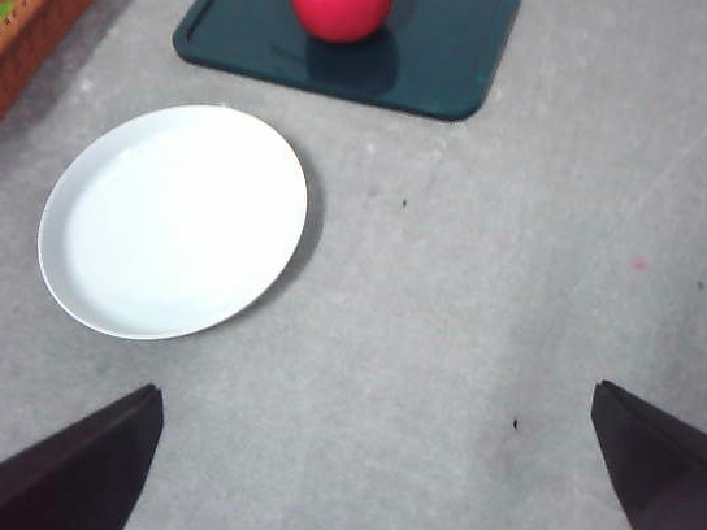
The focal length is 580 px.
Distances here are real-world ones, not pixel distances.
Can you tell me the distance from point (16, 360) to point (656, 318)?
40.8 cm

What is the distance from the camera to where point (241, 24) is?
511 millimetres

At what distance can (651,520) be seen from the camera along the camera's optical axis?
9.9 centimetres

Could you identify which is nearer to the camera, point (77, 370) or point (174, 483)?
point (174, 483)

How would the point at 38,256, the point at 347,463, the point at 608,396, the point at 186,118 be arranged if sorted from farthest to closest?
the point at 186,118
the point at 38,256
the point at 347,463
the point at 608,396

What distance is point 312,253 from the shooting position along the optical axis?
1.323 feet

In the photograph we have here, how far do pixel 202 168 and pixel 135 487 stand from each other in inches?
13.97

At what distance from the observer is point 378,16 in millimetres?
458

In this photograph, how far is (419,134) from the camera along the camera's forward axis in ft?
1.442

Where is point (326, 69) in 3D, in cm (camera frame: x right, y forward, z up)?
(-2.1, 47.5, 15.8)

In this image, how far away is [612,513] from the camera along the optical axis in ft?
1.015

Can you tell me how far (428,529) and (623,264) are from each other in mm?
204

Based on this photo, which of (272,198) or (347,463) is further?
(272,198)

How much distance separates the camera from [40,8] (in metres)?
0.484

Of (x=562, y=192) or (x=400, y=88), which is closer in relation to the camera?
(x=562, y=192)

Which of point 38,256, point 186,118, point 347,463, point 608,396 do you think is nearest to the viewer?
point 608,396

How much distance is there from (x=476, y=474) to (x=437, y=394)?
50mm

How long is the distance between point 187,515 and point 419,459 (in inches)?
5.27

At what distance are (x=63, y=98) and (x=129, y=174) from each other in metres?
0.114

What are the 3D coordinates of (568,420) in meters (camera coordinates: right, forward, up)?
(0.123, 0.333, -0.089)

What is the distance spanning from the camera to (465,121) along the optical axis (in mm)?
440

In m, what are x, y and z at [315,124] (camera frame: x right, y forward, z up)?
(-0.030, 0.456, 0.110)

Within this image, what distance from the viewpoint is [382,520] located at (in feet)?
1.057
